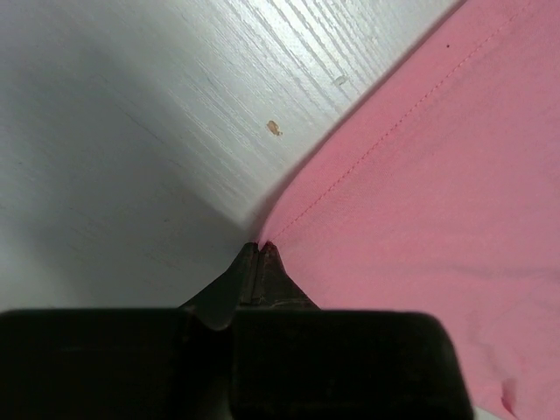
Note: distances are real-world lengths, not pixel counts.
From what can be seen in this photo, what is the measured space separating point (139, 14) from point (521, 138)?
0.161 meters

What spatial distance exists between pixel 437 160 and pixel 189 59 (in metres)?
0.109

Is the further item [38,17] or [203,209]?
[203,209]

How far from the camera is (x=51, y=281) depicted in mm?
137

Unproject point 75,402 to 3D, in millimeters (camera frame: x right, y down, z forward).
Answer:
(-17, 16, 29)

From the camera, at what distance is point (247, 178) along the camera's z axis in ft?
0.440

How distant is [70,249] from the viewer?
13.2 cm

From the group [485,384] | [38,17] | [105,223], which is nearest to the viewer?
[38,17]

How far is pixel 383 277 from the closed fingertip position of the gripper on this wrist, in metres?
0.070

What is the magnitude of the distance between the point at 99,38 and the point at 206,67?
0.106 ft

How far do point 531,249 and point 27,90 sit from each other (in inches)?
9.56

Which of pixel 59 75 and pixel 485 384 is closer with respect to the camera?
pixel 59 75

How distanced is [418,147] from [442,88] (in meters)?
0.024

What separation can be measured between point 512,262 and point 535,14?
0.126m

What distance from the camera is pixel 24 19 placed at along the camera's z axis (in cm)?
9.6

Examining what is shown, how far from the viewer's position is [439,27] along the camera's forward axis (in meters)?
0.122

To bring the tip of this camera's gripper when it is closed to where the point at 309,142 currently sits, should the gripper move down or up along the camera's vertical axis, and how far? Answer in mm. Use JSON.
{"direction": "up", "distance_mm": 44}

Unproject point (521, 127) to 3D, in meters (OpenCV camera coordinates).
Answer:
(0.109, -0.038, 0.149)

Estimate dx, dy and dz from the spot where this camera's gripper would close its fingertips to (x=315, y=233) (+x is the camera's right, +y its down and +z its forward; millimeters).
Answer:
(24, -8, 4)

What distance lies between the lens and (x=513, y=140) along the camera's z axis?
0.496 ft

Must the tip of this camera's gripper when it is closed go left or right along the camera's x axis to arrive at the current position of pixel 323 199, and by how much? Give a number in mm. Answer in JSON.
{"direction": "right", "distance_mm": 27}

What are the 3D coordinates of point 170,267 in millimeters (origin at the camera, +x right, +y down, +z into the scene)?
(-44, 23, 146)

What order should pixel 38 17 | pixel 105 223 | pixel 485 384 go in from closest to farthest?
pixel 38 17, pixel 105 223, pixel 485 384

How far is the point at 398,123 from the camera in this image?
13.6cm

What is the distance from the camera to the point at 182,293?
0.504 ft

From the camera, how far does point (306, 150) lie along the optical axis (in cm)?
13.4

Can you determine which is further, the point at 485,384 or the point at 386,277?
the point at 485,384
